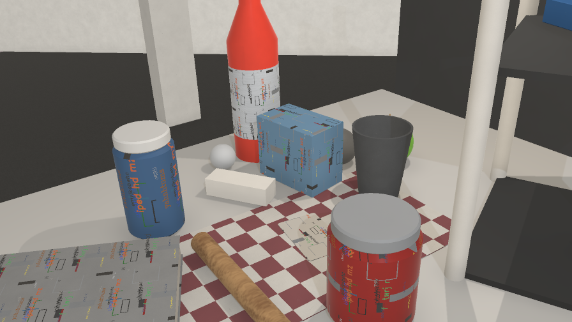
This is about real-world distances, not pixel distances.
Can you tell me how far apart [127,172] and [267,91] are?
0.854 feet

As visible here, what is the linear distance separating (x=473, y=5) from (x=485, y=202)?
16.13 inches

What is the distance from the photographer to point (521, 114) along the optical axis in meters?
0.903

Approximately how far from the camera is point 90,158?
8.273 feet

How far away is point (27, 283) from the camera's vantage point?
0.526 m

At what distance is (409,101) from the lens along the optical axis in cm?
102.9

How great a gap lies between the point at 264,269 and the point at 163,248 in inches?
4.53

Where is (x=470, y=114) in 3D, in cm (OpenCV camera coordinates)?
(16.8, -4.3, 46.9)

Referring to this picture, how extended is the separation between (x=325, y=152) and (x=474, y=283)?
0.254m

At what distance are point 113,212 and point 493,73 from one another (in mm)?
504

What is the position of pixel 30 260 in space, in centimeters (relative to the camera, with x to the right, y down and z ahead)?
(-27.8, 10.8, 55.9)

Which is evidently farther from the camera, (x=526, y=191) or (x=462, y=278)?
(x=526, y=191)

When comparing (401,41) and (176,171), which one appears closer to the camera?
(176,171)

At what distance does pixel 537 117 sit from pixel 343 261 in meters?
0.594

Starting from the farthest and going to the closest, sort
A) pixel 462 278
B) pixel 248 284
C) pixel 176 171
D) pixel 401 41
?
pixel 401 41, pixel 176 171, pixel 462 278, pixel 248 284

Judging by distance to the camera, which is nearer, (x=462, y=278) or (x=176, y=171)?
(x=462, y=278)

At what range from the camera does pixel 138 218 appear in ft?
2.018

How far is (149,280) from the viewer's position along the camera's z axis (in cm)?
52.4

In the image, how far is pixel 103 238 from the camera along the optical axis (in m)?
0.642

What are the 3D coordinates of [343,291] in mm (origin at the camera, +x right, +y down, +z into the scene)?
(52, 119, 468)

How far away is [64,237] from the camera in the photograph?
0.647 meters

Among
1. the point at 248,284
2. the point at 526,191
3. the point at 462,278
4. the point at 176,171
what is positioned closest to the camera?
the point at 248,284

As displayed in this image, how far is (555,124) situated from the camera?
0.857 metres
